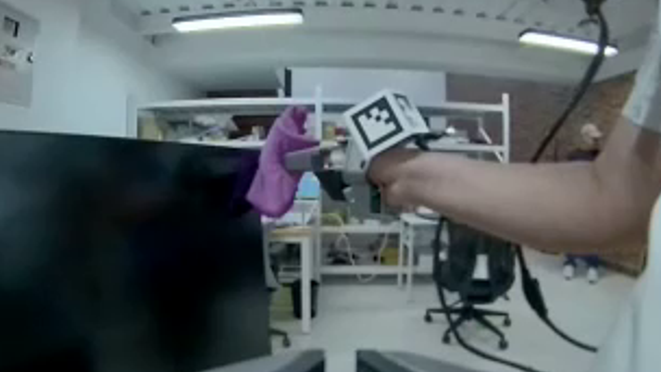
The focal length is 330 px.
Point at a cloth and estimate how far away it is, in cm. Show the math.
Location: (275, 186)
Edge pixels: (261, 211), (306, 110)
Apparent span = √((306 − 261)² + (211 − 110)²) = 111 px
True span ≈ 17.0 cm
Distance from the camera = focal length × true span ÷ apparent span = 330 × 17.0 ÷ 111 = 50.5 cm
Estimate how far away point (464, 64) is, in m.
3.279
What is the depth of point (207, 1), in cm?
277.4
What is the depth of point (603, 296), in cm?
222.5
